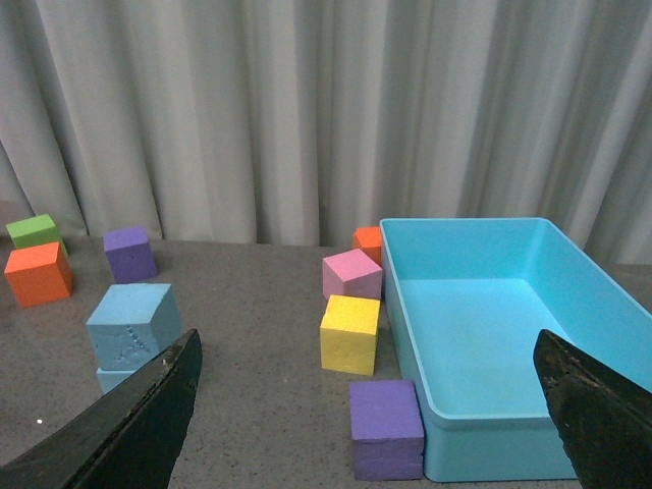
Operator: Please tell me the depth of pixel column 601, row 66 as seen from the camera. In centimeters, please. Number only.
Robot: 57
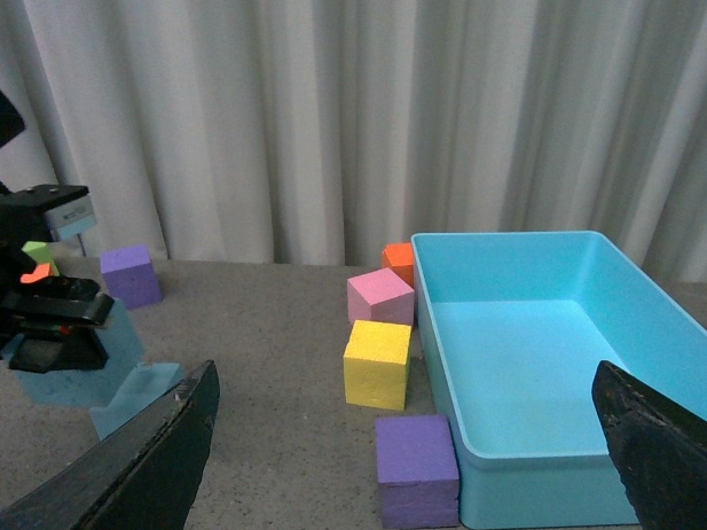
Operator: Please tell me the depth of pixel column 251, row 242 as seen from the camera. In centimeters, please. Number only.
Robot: 70
